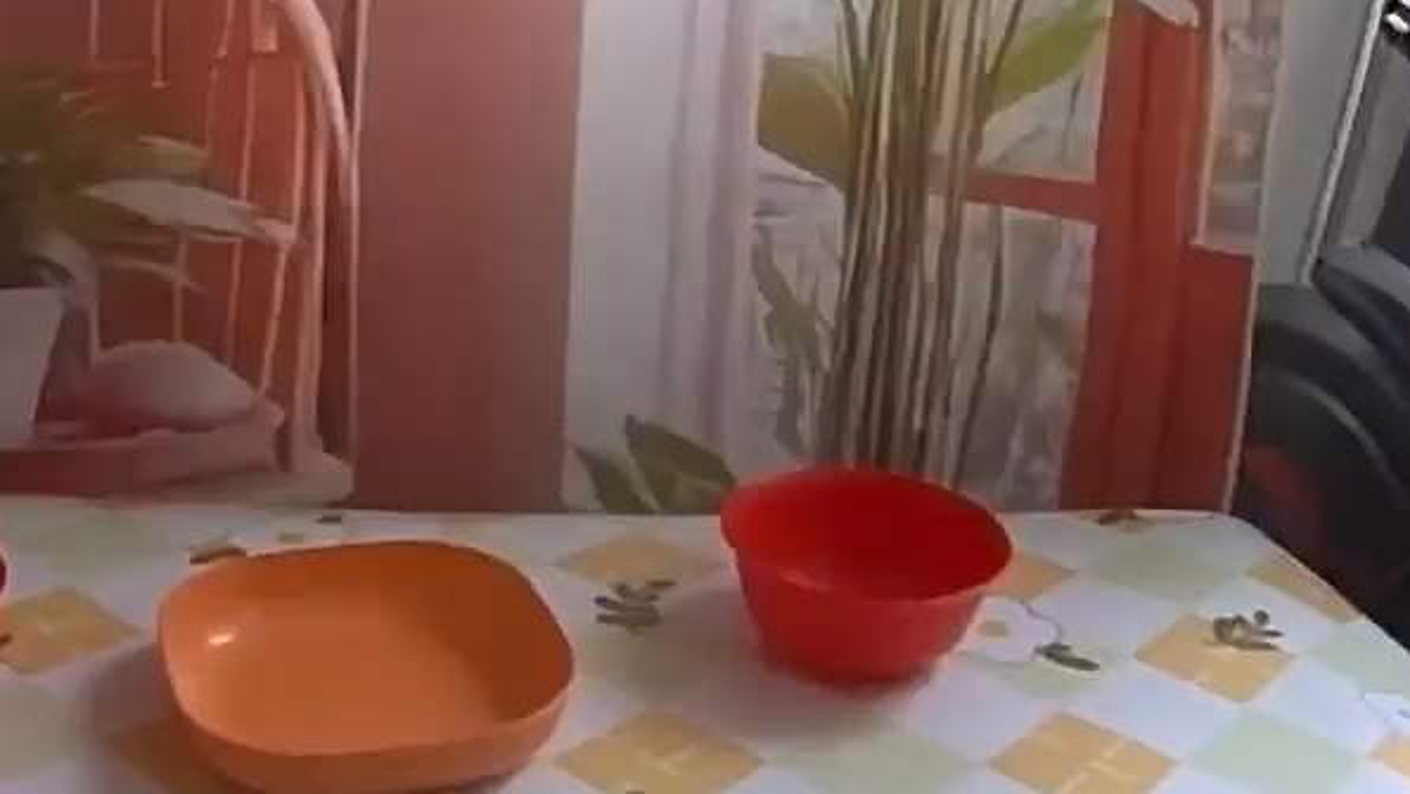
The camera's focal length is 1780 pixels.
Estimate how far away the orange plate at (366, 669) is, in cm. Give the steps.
Real span ~ 14.8 cm
Opposite edges: (174, 695), (569, 643)
Span in pixels = sqrt((569 - 174)**2 + (695 - 643)**2) = 398 px
Distance = focal length * real span / span in pixels = 1780 * 14.8 / 398 = 66.2 cm
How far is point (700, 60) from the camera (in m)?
0.871
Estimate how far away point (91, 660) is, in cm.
69.2
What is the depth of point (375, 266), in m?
0.903
